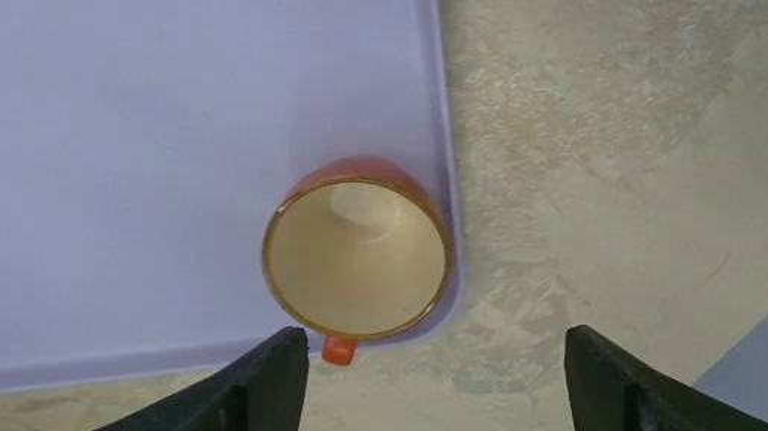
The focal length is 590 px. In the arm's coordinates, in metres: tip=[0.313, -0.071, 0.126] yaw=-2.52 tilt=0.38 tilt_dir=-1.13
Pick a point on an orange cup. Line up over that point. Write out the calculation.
Orange cup: at (358, 241)
Where the gripper would land: (418, 175)
Gap right in the image ≈ -0.027 m
Gap up in the image ≈ -0.025 m
Image right, in the arm's axes = (cos(yaw), sin(yaw)) = (cos(-2.52), sin(-2.52)) = (-0.813, -0.582)
Image up, in the arm's axes = (-sin(yaw), cos(yaw)) = (0.582, -0.813)
Move = gap right · image right + gap up · image up = -0.027 · (-0.813, -0.582) + (-0.025) · (0.582, -0.813) = (0.007, 0.036) m
Target = tip + move = (0.313, -0.071) + (0.007, 0.036) = (0.320, -0.035) m
Length of the move = √(0.007² + 0.036²) = 0.037 m
Lined up to begin with (within 0.02 m)? 0.037 ≥ 0.02, so no
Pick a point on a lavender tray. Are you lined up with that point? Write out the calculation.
Lavender tray: at (162, 62)
Where the gripper would land: (418, 175)
Gap right in the image ≈ -0.094 m
Gap up in the image ≈ 0.049 m
Image right, in the arm's axes = (cos(yaw), sin(yaw)) = (cos(-2.52), sin(-2.52)) = (-0.813, -0.582)
Image up, in the arm's axes = (-sin(yaw), cos(yaw)) = (0.582, -0.813)
Move = gap right · image right + gap up · image up = -0.094 · (-0.813, -0.582) + 0.049 · (0.582, -0.813) = (0.105, 0.015) m
Target = tip + move = (0.313, -0.071) + (0.105, 0.015) = (0.418, -0.056) m
Length of the move = √(0.105² + 0.015²) = 0.106 m
Lined up (within 0.02 m)? 0.106 ≥ 0.02, so no
